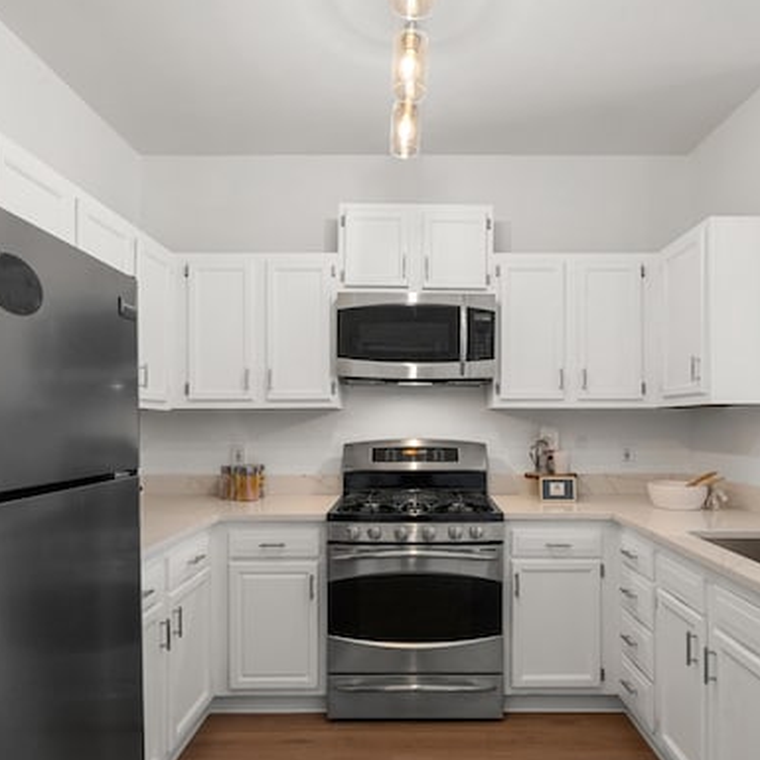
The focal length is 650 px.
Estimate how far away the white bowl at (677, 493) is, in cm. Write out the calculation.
Opposite edges: (646, 493), (708, 493)
Actual size ~ 28.2 cm
Size in pixels = 708 - 646 = 62 px
Distance from the camera = focal length * actual size / size in pixels = 650 * 28.2 / 62 = 295.6 cm
